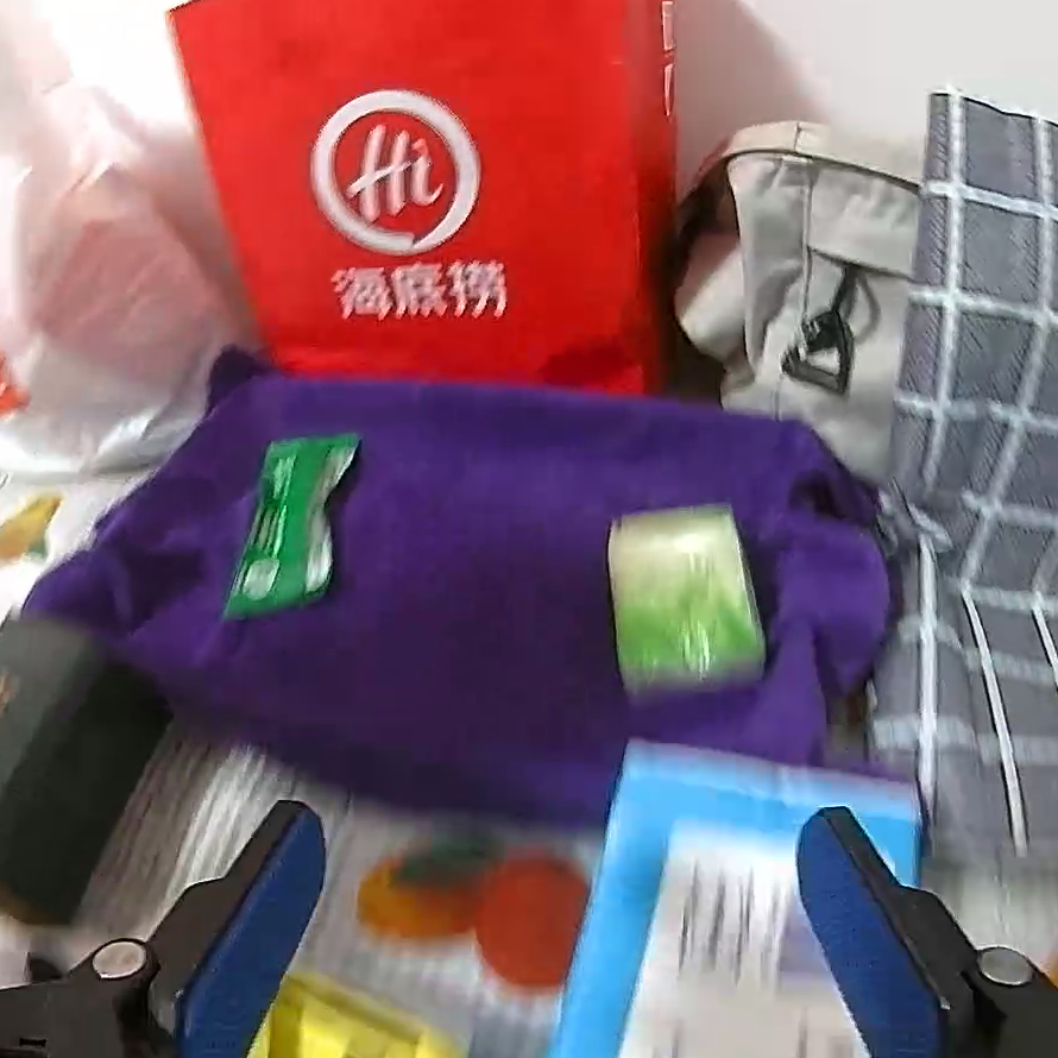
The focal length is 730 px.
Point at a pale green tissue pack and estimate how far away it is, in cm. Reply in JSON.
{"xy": [684, 594], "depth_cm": 27.8}
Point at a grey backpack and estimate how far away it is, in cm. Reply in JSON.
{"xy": [797, 285], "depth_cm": 30.9}
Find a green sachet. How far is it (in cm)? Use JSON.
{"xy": [291, 530], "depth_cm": 34.7}
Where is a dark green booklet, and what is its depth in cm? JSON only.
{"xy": [30, 775], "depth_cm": 21.1}
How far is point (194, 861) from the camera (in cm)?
25.1
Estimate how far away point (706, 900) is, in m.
0.177
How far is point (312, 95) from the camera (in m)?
0.262
